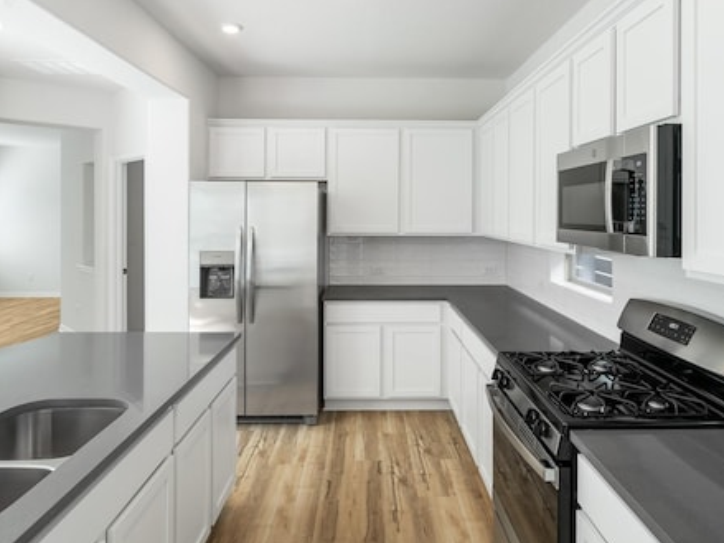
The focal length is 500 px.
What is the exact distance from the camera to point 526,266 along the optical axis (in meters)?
3.84

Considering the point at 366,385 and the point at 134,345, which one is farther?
the point at 366,385

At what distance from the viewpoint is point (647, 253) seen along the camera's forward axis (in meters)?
1.51

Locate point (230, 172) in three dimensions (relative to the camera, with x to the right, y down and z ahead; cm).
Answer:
(-106, -80, 404)

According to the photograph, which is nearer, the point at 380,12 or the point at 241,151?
the point at 380,12

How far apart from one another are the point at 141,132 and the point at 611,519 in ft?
15.0

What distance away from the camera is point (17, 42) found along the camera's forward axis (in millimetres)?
3522

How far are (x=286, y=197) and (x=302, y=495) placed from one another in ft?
6.32

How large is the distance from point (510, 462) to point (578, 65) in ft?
5.37

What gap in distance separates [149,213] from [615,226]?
3.19m

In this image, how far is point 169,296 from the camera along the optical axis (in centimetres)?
373

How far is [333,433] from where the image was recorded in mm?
3622

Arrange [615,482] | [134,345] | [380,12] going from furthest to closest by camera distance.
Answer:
[380,12] → [134,345] → [615,482]

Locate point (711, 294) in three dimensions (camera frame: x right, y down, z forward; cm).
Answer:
(123, 8, 172)

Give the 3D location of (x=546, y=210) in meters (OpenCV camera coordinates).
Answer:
(0.92, -0.31, 2.46)

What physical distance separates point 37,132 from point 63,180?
1805 mm

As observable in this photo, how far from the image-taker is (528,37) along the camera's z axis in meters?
3.24

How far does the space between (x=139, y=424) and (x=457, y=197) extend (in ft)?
10.2

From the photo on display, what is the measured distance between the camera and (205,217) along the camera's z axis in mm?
3632

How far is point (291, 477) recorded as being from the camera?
300cm

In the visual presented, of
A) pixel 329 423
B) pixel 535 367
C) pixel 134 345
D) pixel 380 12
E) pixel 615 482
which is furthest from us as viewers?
pixel 329 423

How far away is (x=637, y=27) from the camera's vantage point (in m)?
1.60

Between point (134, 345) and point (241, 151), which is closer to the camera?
point (134, 345)
